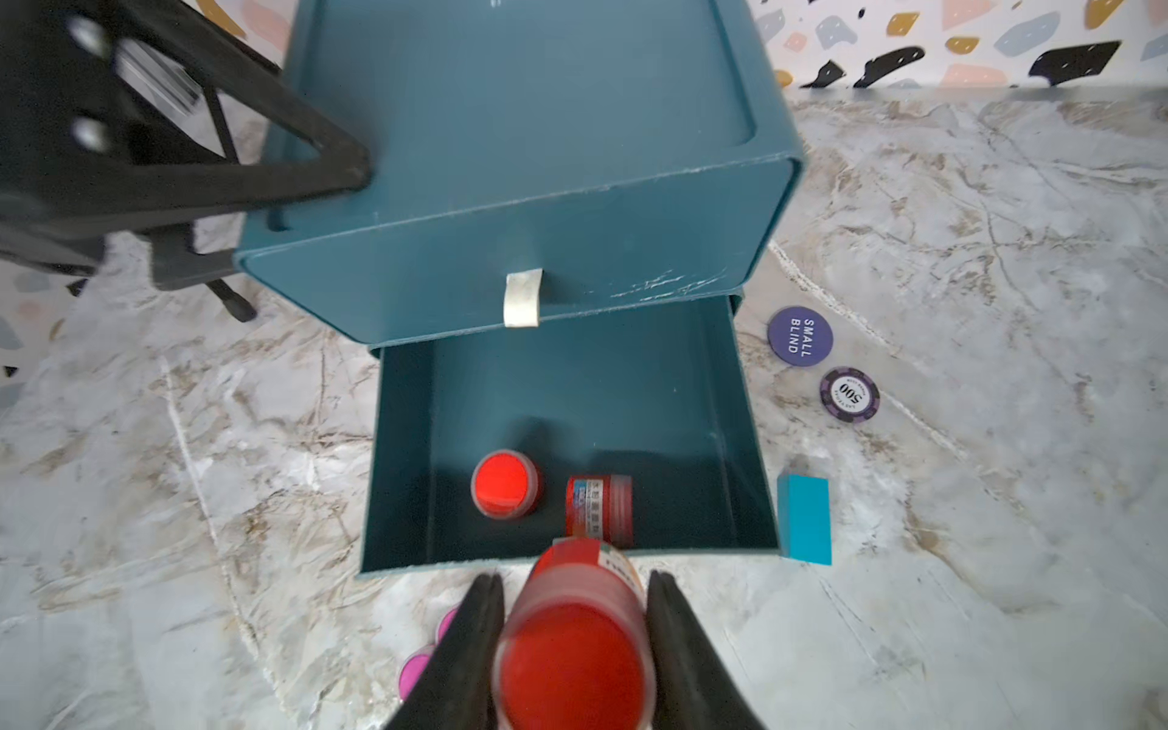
> What width must the gripper clear to close on the poker chip located at 849,393 in centimeters? Answer in JSON.
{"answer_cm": 4.2}
> Estimate how far from the lens the red can located at 598,503 is. Use centimeters. Answer in JSON.
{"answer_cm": 21.0}
> depth from camera for the poker chip located at 849,393
Use centimeters. Answer in JSON.
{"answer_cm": 31.0}
> Next: the purple disc located at 800,338 or the drawer located at 581,138, which is closer to the camera? Answer in JSON.
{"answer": "drawer"}
